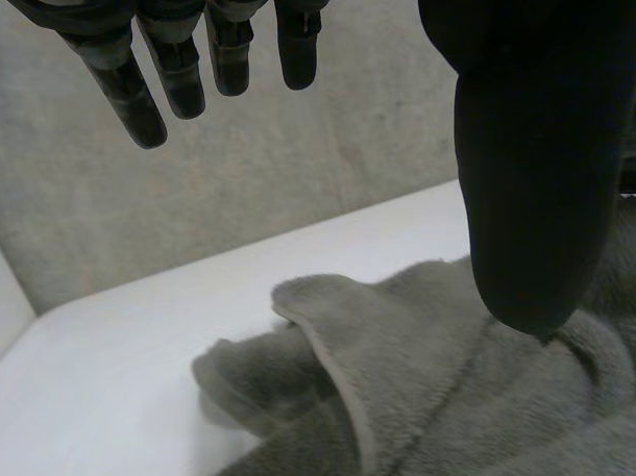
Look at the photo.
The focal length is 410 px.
In the depth comparison of point <154, 251> and point <226, 426>, the closer one is point <226, 426>.
The camera's distance to point <199, 147> comes out to 67.5 cm.
The camera is separated from point <141, 191> by 67.3 cm.
Point <276, 185> lies at roughly 72.3 cm from the camera.
The range from the camera to point <172, 306> is 59.2 cm.
The distance from the camera to point <31, 46> is 58.2 cm.
